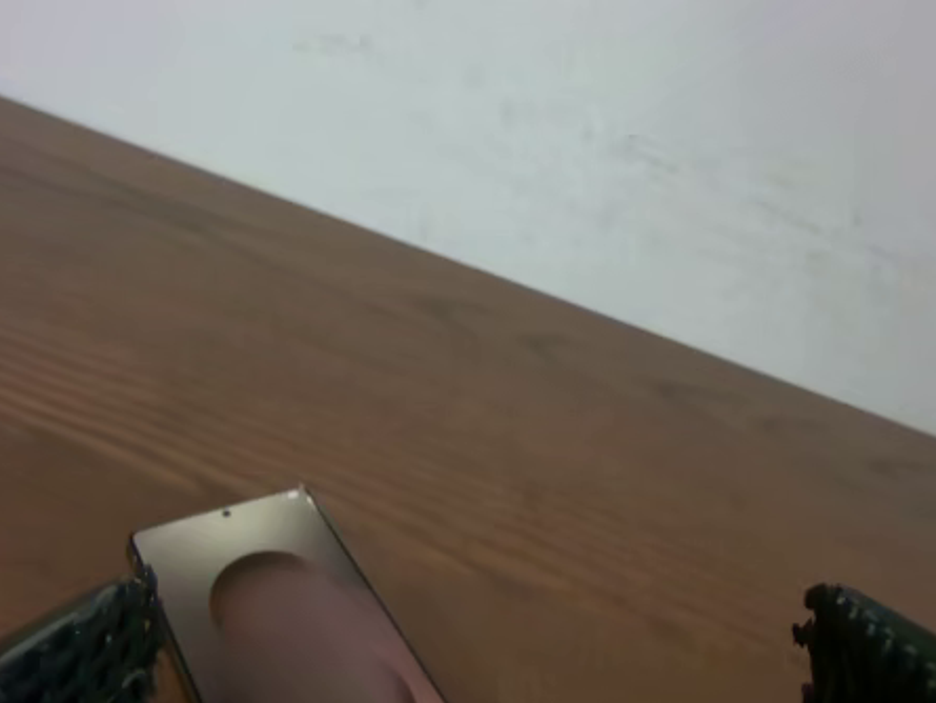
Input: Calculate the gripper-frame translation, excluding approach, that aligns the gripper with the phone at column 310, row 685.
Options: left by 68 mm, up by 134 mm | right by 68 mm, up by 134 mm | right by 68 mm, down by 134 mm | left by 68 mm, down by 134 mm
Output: left by 68 mm, down by 134 mm
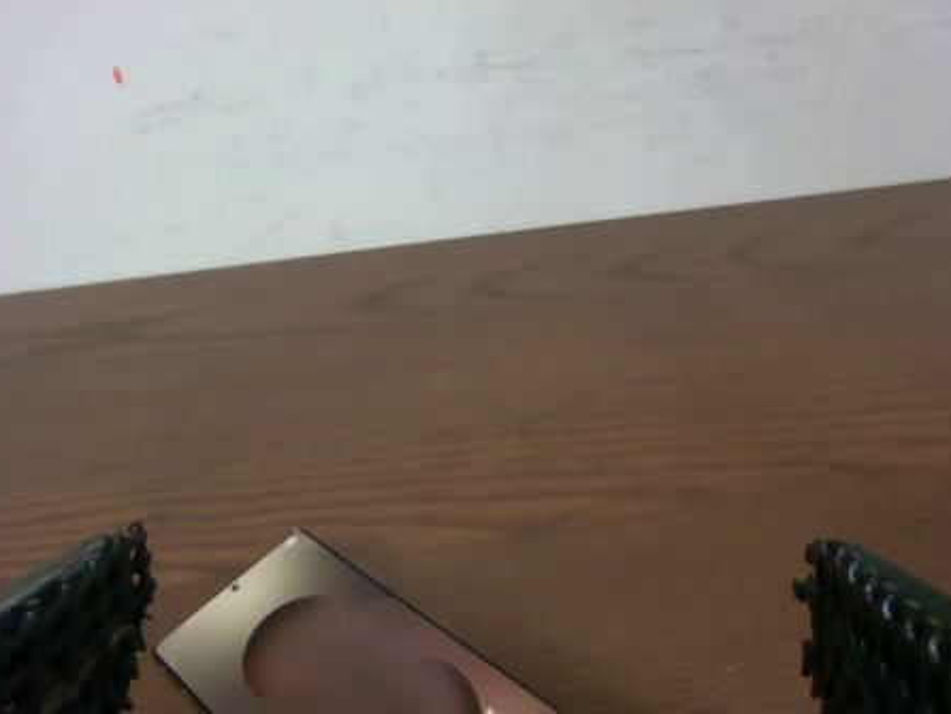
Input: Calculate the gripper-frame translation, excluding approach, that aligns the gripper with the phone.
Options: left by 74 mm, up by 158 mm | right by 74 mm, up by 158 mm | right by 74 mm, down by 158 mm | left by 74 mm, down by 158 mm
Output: left by 74 mm, down by 158 mm
